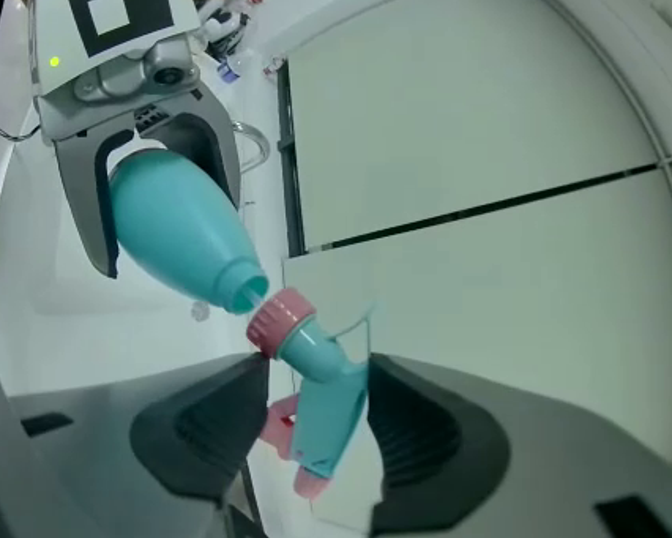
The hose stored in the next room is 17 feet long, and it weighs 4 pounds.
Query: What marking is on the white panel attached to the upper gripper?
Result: A black square outline with a white center
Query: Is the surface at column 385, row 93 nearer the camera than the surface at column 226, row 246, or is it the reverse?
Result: the surface at column 226, row 246
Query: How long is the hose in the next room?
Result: 17 feet
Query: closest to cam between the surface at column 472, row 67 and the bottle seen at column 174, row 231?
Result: the bottle seen at column 174, row 231
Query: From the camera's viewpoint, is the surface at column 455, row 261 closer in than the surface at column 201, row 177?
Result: no
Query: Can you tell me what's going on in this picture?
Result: Two robotic grippers hold the separated parts of a teal spray bottle, one gripping the body and the other the pink-collared spray head, above a white surface.
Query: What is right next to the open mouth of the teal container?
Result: The pink collar of the spray head is next to it.
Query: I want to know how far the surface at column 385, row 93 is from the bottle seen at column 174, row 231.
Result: about 61.9 in
